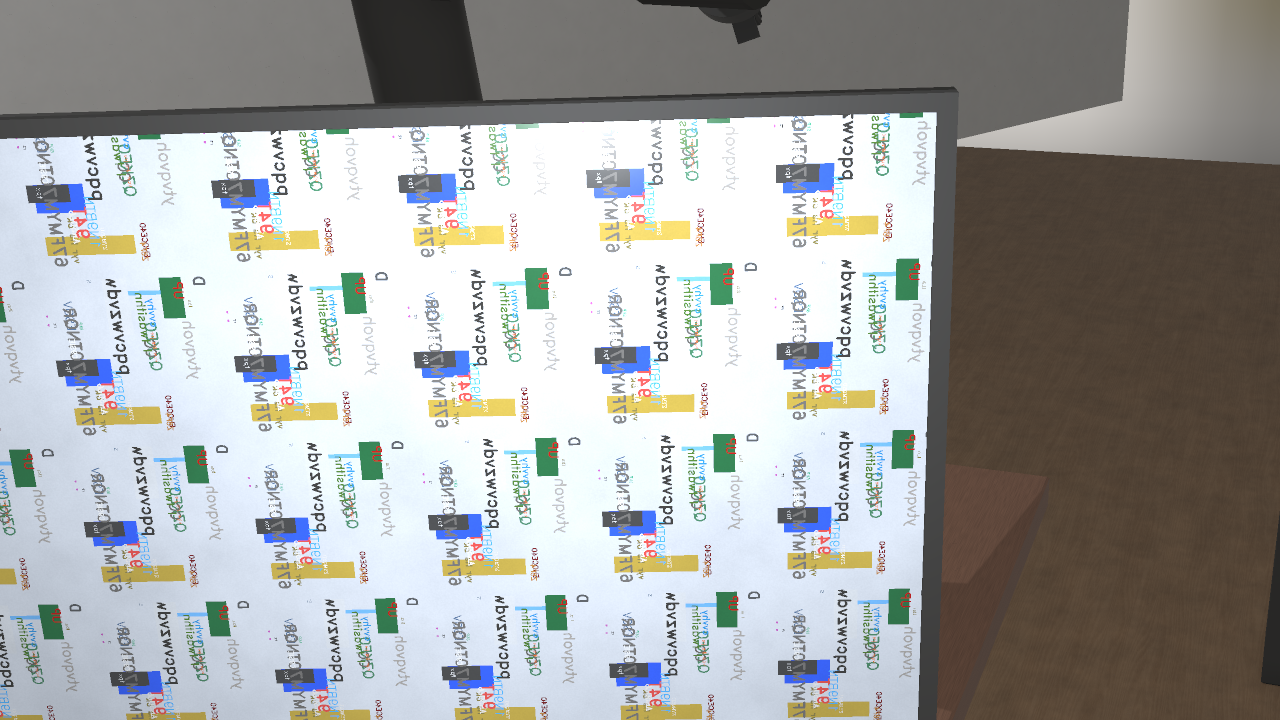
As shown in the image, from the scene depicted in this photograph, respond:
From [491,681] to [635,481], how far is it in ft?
0.416

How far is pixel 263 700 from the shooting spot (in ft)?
2.581

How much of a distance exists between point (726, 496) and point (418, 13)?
22.36 inches

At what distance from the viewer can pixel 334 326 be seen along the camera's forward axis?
2.354ft

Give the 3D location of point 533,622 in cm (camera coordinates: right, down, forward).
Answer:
(-5.0, 12.4, 76.8)

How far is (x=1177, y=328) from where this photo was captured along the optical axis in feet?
12.817

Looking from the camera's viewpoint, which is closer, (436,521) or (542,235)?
(542,235)

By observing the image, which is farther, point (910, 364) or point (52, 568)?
point (52, 568)

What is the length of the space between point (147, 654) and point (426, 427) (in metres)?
0.184

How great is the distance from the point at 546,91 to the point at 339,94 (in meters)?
0.657

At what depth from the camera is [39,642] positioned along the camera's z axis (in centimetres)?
77.8

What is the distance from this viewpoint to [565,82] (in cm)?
471.5

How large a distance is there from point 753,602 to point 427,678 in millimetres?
161

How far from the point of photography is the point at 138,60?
394.7cm

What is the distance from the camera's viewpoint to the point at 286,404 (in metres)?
0.731

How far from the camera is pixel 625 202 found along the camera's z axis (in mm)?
694

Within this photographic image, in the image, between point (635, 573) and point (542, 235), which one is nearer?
point (542, 235)

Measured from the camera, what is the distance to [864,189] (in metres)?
0.690

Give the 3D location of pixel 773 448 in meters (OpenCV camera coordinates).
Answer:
(0.060, 0.040, 0.733)

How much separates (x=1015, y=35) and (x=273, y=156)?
5.461 m

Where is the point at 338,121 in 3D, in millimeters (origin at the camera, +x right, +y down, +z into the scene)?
(-127, -100, 685)
